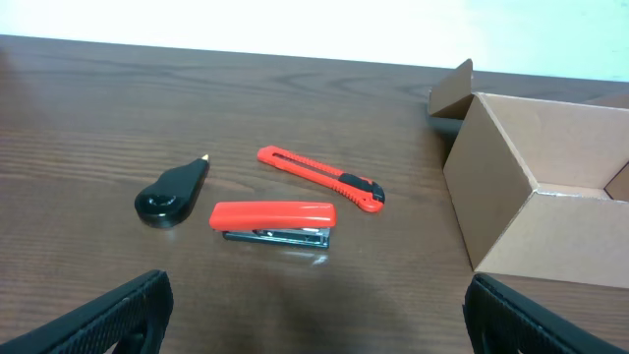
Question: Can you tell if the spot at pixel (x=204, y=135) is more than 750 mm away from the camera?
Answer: No

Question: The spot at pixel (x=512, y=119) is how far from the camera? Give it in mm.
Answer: ~324 mm

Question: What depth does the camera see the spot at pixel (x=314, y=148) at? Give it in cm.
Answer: ~38.3 cm

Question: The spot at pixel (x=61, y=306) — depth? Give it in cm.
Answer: ~22.6 cm

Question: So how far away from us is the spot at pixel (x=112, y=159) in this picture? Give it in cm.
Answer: ~34.4 cm

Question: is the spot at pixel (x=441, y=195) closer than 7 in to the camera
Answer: No

